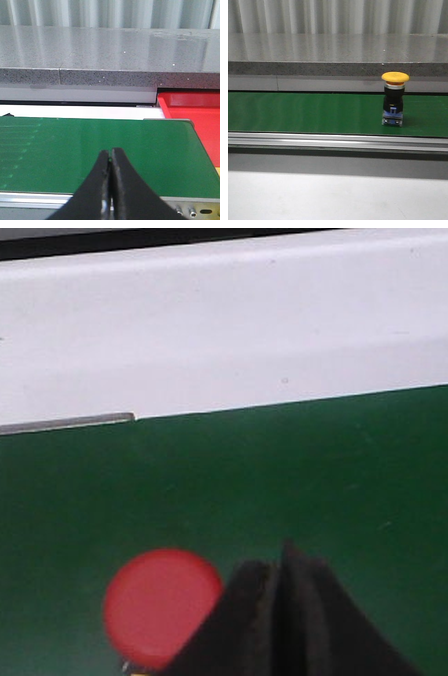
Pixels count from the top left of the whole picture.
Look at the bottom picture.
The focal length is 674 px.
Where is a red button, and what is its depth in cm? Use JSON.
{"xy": [163, 605], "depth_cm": 24.1}
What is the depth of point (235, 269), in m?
0.45
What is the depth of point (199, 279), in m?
0.45
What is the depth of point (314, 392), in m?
0.41
